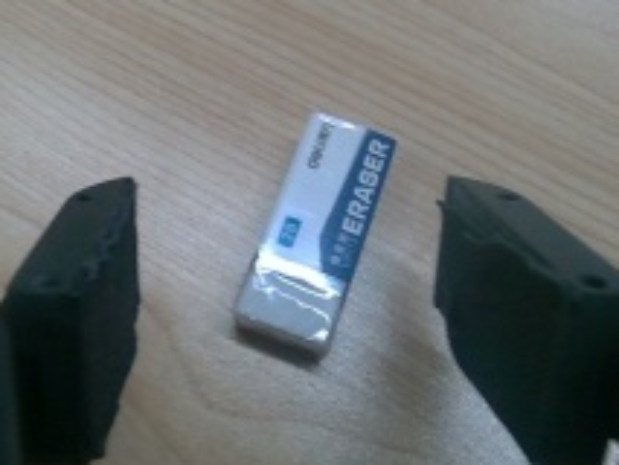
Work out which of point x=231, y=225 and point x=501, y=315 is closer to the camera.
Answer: point x=501, y=315
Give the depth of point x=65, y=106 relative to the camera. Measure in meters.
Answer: 0.133 m
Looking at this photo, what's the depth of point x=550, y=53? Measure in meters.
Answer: 0.148 m
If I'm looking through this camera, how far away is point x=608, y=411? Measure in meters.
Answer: 0.075 m
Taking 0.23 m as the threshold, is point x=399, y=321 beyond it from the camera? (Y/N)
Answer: N
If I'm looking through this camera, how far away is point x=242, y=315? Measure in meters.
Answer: 0.112 m
